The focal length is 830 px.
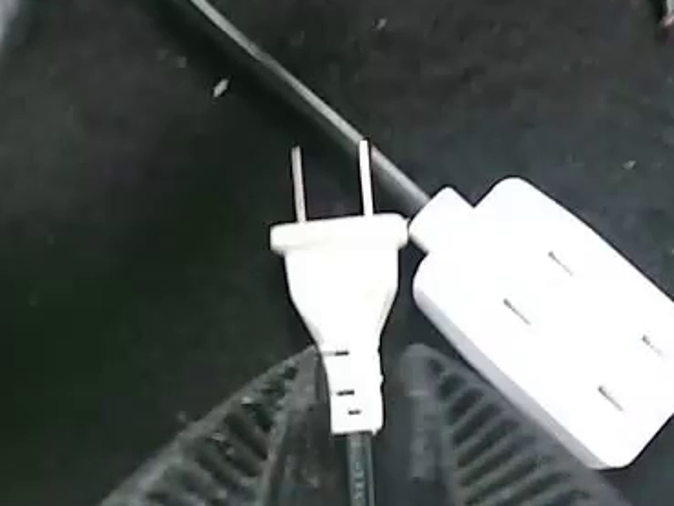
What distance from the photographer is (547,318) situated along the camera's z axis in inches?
5.44

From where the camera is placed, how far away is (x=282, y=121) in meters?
0.168

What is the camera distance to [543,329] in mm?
138

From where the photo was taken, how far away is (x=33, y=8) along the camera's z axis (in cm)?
17.4

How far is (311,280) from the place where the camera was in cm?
14.3

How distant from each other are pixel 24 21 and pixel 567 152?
0.112 meters

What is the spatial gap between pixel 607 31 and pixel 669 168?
32 millimetres

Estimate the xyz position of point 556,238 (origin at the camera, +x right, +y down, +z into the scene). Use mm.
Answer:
(38, -3, 143)

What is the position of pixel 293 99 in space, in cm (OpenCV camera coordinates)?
(-0.9, -3.1, 16.9)

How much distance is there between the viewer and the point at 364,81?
0.557 ft

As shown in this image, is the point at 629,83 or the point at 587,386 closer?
the point at 587,386

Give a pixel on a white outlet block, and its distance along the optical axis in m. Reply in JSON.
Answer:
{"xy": [565, 322], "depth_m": 0.138}

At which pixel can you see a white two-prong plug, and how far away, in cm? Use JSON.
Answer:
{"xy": [333, 273], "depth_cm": 14.3}

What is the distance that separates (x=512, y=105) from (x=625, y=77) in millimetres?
25

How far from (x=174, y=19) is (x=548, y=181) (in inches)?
3.26

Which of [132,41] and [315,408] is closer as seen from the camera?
[315,408]

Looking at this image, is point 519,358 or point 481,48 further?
point 481,48

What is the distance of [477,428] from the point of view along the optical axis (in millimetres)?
109

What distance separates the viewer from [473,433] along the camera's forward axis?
108 millimetres
